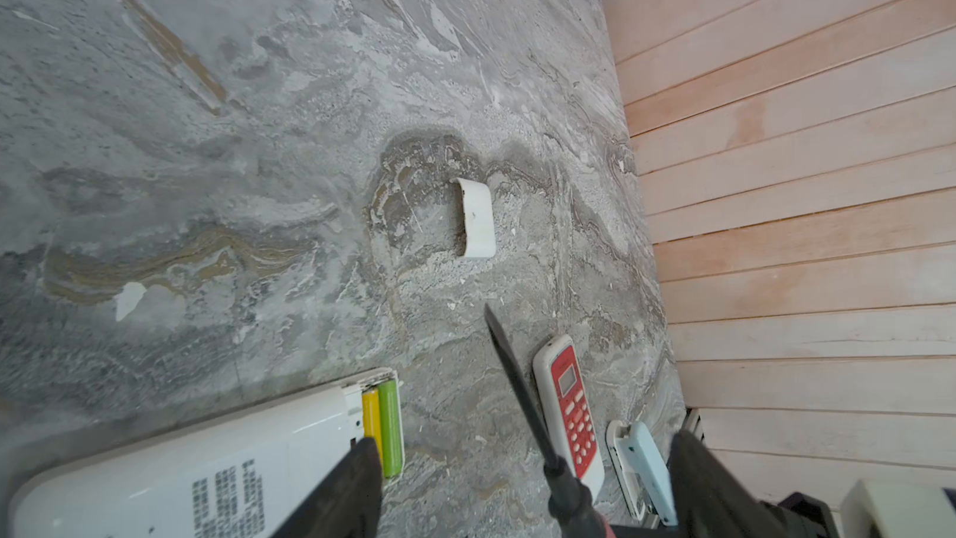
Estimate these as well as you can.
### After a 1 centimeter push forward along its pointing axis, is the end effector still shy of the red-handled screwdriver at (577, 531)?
yes

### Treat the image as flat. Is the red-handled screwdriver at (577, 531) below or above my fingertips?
below

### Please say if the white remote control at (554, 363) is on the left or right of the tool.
right

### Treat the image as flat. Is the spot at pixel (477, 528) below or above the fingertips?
below

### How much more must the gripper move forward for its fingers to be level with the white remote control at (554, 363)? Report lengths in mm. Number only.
183

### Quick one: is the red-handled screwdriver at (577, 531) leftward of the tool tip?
no

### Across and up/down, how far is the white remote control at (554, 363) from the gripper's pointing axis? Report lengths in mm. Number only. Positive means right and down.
28, 150

